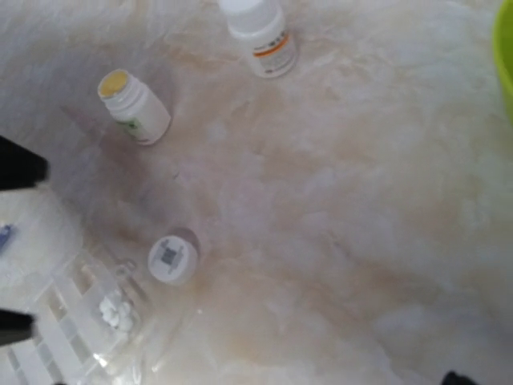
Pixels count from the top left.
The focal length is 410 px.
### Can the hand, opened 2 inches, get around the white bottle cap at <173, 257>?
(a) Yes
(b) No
a

